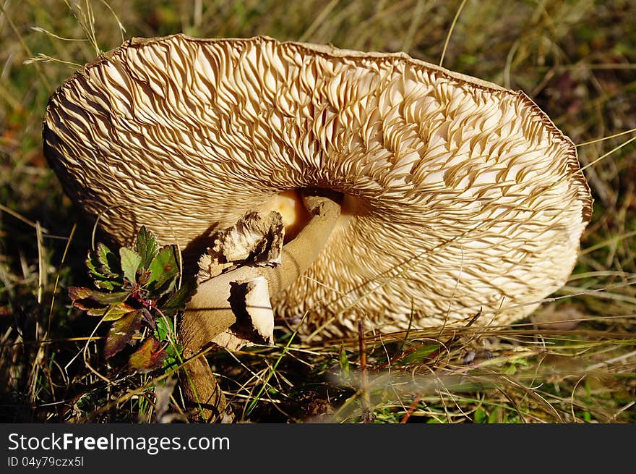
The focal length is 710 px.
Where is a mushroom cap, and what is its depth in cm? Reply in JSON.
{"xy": [342, 134], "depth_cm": 18.9}
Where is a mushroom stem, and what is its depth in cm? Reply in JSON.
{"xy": [279, 278], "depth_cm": 23.9}
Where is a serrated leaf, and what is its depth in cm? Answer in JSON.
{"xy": [97, 295], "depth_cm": 20.8}
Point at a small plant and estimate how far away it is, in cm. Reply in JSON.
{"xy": [136, 299], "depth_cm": 21.7}
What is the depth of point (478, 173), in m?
0.197
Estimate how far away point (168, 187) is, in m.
0.220
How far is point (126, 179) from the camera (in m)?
0.217
